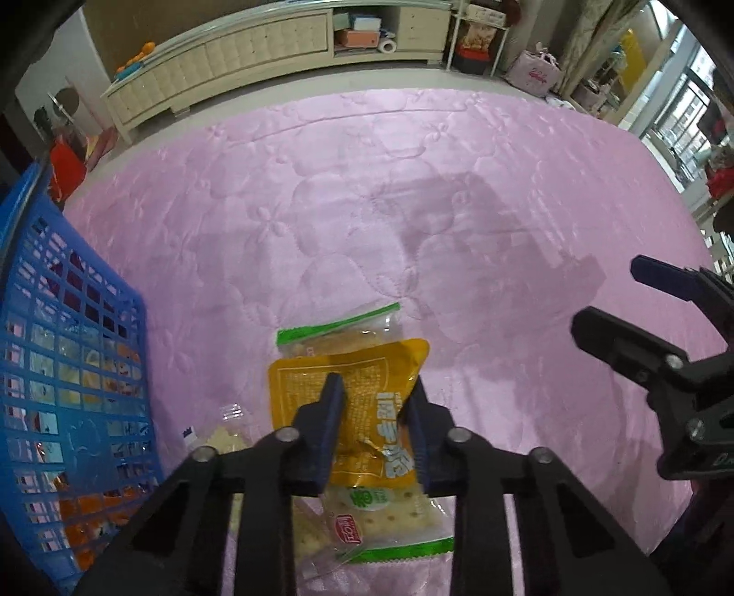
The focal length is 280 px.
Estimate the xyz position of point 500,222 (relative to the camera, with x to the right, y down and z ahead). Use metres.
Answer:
(0.096, -0.064, 0.188)

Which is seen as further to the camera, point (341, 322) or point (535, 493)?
point (341, 322)

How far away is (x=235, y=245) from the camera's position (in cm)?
17.3

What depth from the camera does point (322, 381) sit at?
4.96 inches

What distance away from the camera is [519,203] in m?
0.196

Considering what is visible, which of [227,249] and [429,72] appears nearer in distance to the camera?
[227,249]

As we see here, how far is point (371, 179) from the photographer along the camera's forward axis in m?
0.195

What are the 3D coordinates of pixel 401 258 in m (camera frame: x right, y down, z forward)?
(0.018, -0.031, 0.174)

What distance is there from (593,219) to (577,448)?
0.206 meters

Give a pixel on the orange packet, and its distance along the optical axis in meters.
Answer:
[353, 394], 0.114 meters

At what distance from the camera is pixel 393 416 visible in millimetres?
104

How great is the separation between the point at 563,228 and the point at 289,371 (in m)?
0.233

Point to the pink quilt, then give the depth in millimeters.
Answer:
(367,206), 186 millimeters

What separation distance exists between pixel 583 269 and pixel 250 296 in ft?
0.812

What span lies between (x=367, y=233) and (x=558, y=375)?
15.8 cm

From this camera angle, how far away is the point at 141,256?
0.169 metres

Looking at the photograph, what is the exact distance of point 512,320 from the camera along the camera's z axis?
0.163 metres

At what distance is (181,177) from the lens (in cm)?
19.6

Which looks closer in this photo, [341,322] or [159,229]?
[341,322]
